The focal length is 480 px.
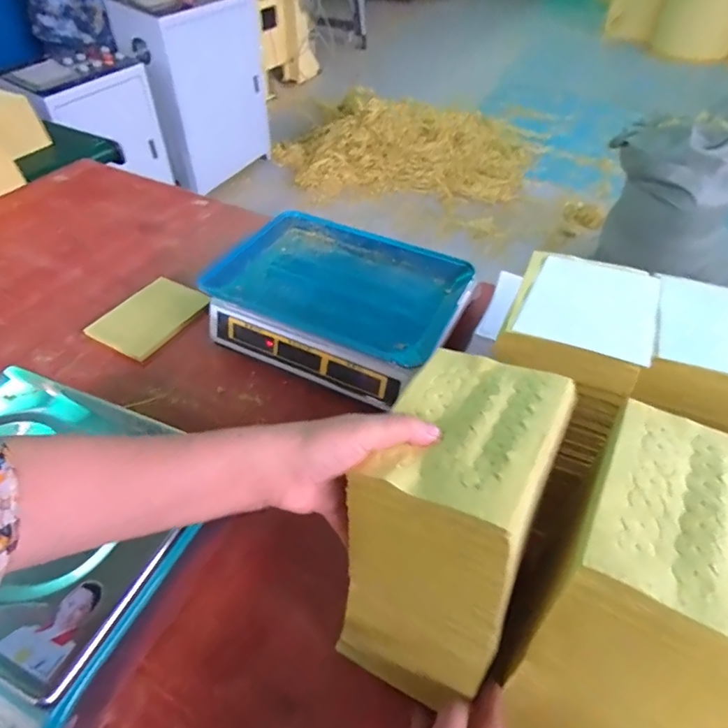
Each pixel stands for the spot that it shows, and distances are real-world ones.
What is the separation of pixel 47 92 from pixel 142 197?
1.182 meters

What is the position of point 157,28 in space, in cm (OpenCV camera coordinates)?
(-88.9, -144.6, 206.9)

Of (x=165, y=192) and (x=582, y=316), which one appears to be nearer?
(x=582, y=316)

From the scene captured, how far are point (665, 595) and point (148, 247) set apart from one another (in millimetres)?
907

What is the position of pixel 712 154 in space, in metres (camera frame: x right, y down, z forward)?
(1.263, -0.759, 1.741)

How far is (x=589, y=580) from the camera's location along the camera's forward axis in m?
0.277

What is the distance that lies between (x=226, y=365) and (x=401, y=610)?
426 mm

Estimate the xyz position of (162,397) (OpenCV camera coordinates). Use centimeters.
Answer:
(-27.7, 4.6, 65.9)

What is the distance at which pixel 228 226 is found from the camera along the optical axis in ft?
3.147

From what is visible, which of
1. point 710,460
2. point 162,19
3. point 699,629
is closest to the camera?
point 699,629

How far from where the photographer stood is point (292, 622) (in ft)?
1.507

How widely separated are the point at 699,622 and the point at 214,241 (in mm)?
906

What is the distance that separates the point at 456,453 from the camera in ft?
1.086

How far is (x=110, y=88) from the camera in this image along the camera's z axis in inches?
75.10

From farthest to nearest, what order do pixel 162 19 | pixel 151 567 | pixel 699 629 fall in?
pixel 162 19, pixel 151 567, pixel 699 629

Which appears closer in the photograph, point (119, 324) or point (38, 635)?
point (38, 635)

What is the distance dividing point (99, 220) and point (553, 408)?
916mm

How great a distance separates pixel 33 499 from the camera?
0.870ft

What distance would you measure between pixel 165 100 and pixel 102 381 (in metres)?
2.156

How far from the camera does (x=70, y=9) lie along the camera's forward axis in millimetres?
2056

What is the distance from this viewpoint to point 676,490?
0.316 m

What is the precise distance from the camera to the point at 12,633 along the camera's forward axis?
13.98 inches

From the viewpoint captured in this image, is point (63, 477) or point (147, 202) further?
point (147, 202)
